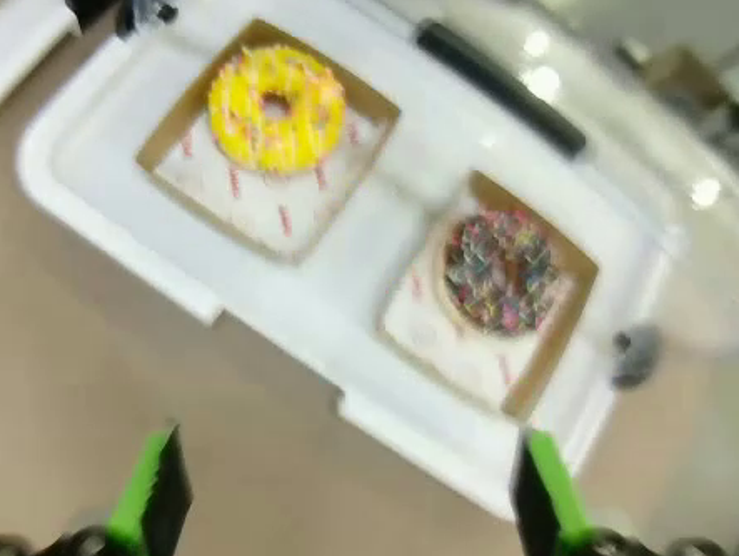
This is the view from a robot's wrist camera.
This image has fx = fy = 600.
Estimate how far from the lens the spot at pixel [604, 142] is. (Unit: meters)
The spot at pixel [604, 142] sits about 0.289 m away.
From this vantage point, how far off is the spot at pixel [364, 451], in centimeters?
That's 40.9 cm.
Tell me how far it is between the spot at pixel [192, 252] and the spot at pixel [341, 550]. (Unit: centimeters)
Around 22.9 cm, point to point.
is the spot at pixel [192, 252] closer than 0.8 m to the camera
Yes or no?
yes
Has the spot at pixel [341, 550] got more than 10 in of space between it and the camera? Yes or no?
yes
